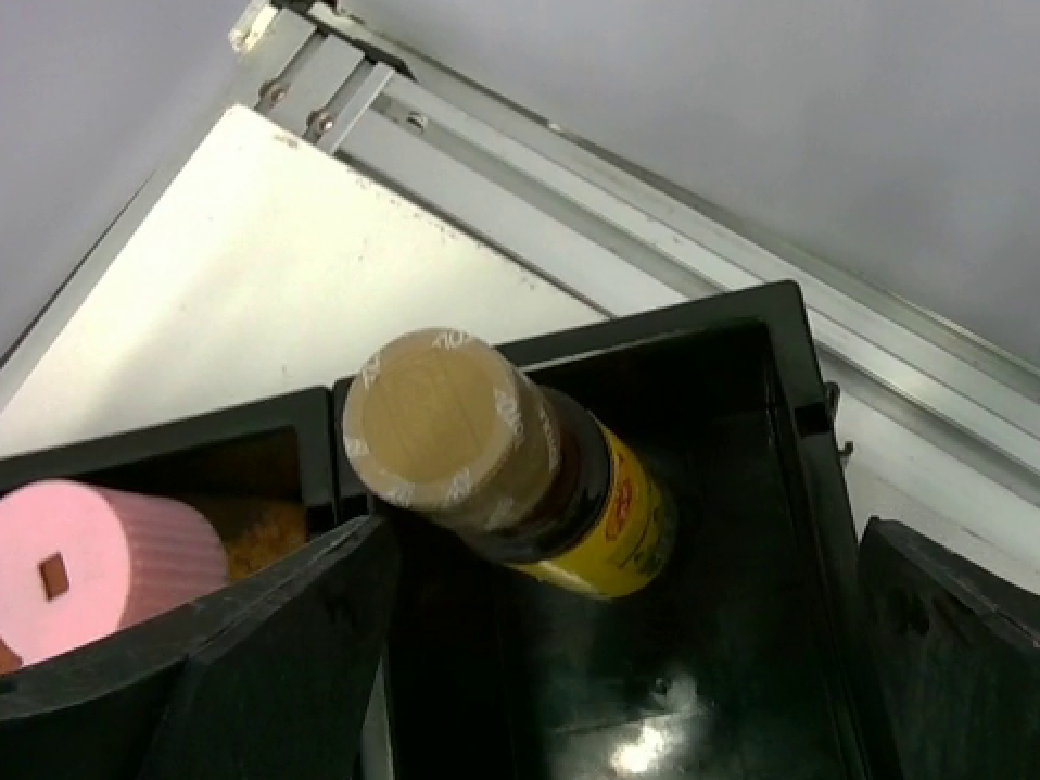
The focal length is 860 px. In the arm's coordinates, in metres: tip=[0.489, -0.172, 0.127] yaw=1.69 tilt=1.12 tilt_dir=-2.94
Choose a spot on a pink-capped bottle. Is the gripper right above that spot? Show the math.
Pink-capped bottle: at (66, 576)
Spot straight below the gripper: (700, 586)
Gap right in the image ~ -0.126 m
Gap up in the image ~ -0.003 m
Image right, in the arm's axes = (cos(yaw), sin(yaw)) = (cos(1.69), sin(1.69)) = (-0.119, 0.993)
Image up, in the arm's axes = (-sin(yaw), cos(yaw)) = (-0.993, -0.119)
Move = gap right * image right + gap up * image up = -0.126 * (-0.119, 0.993) + (-0.003) * (-0.993, -0.119) = (0.018, -0.125) m
Goal = tip + move = (0.489, -0.172) + (0.018, -0.125) = (0.507, -0.297) m
Distance to move = sqrt(0.018**2 + (-0.125)**2) = 0.126 m
Lined up (within 0.02 m)? 0.126 >= 0.02, so no
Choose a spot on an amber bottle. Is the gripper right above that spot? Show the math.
Amber bottle: at (511, 466)
Spot straight below the gripper: (700, 586)
Gap right in the image ~ -0.011 m
Gap up in the image ~ 0.008 m
Image right, in the arm's axes = (cos(yaw), sin(yaw)) = (cos(1.69), sin(1.69)) = (-0.119, 0.993)
Image up, in the arm's axes = (-sin(yaw), cos(yaw)) = (-0.993, -0.119)
Move = gap right * image right + gap up * image up = -0.011 * (-0.119, 0.993) + 0.008 * (-0.993, -0.119) = (-0.007, -0.012) m
Goal = tip + move = (0.489, -0.172) + (-0.007, -0.012) = (0.482, -0.184) m
Distance to move = sqrt((-0.007)**2 + (-0.012)**2) = 0.014 m
Lined up (within 0.02 m)? 0.014 < 0.02, so yes
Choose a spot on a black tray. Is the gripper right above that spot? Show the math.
Black tray: at (793, 366)
Spot straight below the gripper: (700, 586)
Gap right in the image ~ 0.032 m
Gap up in the image ~ 0.045 m
Image right, in the arm's axes = (cos(yaw), sin(yaw)) = (cos(1.69), sin(1.69)) = (-0.119, 0.993)
Image up, in the arm's axes = (-sin(yaw), cos(yaw)) = (-0.993, -0.119)
Move = gap right * image right + gap up * image up = 0.032 * (-0.119, 0.993) + 0.045 * (-0.993, -0.119) = (-0.048, 0.026) m
Goal = tip + move = (0.489, -0.172) + (-0.048, 0.026) = (0.441, -0.146) m
Distance to move = sqrt((-0.048)**2 + 0.026**2) = 0.055 m
Lined up (within 0.02 m)? 0.055 >= 0.02, so no
